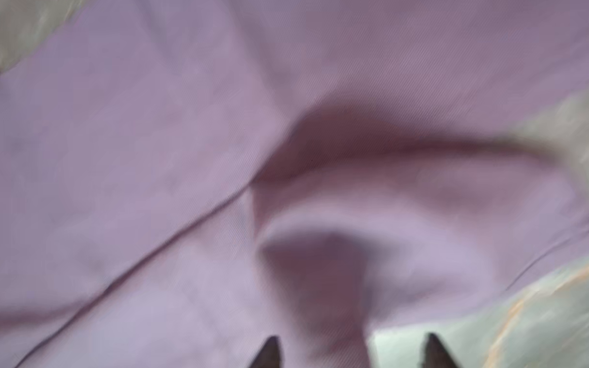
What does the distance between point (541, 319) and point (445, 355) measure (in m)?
0.182

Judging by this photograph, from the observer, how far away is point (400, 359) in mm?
245

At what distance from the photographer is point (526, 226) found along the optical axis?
0.629 ft

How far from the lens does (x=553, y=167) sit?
0.179 metres

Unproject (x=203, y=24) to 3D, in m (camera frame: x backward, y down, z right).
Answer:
(-0.247, -0.108, -0.064)

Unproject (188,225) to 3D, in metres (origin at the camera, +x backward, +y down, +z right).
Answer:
(-0.289, 0.031, -0.083)

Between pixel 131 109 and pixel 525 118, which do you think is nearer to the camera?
pixel 525 118

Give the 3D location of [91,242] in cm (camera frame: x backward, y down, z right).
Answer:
(-33.3, 4.8, -17.8)

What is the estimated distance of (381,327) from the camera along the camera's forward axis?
0.801 ft

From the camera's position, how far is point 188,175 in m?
0.279

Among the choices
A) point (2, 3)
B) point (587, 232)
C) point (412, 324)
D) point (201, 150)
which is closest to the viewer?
point (587, 232)

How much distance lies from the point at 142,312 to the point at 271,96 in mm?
224

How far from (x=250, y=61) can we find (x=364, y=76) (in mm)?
83

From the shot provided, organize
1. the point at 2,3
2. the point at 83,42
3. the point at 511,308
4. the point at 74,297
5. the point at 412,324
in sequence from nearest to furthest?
the point at 511,308
the point at 412,324
the point at 83,42
the point at 2,3
the point at 74,297

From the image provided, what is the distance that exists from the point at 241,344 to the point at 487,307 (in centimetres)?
20.0

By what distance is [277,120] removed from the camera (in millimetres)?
240

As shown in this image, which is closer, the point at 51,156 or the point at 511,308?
the point at 511,308

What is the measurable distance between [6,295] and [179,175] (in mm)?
253

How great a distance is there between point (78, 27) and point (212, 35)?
12.1 centimetres

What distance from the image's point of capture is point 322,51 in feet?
0.714

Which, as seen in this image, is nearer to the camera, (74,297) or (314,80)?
(314,80)

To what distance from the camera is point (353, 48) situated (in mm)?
210

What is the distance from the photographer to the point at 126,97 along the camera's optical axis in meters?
0.285
